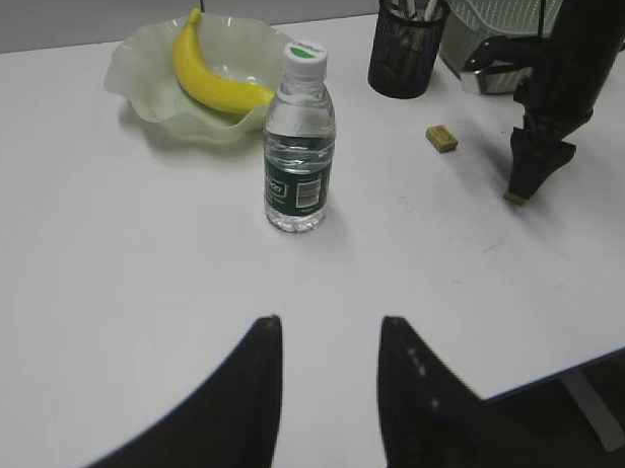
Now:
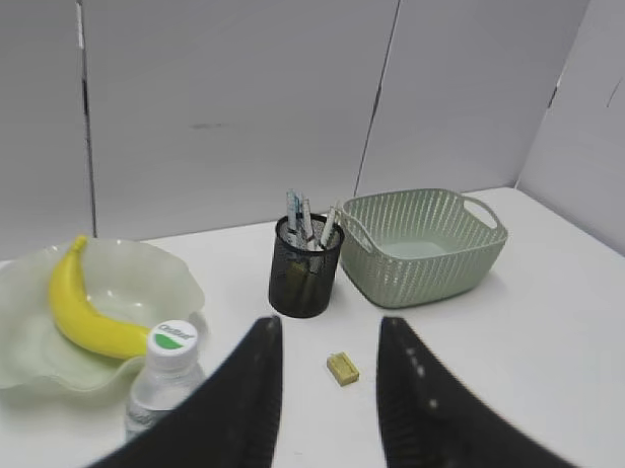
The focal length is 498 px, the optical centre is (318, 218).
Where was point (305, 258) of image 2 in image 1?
[408, 31]
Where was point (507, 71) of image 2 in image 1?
out of view
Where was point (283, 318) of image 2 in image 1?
[383, 98]
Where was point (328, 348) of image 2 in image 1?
[427, 123]
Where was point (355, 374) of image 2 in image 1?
[453, 142]
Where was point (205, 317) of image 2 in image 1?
hidden
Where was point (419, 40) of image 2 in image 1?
out of view
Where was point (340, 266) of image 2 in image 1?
[439, 57]
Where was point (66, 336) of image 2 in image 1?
[193, 99]
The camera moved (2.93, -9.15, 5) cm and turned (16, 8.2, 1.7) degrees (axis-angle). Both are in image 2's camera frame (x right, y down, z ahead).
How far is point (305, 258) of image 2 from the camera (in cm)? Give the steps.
In image 1: (408, 31)
Lens distortion: small
With the camera's turn undone = (408, 31) rotated by (-16, -8.2, -1.7) degrees = (329, 178)
Disparity in y = 178 - 258 = -80 px
Pixels from centre = 178 - 218 = -40 px
Depth = (focal length × move down - pixels from centre × move ahead) / disparity = (498 × (-9.15) - (-40) × 5) / (-80) = (-4556.7 - (-200)) / (-80) = -4356.7 / (-80) = 54.5 cm
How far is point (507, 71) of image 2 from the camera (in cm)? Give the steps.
In image 1: out of view, so can't triangulate
Depth ≈ 82.3 cm
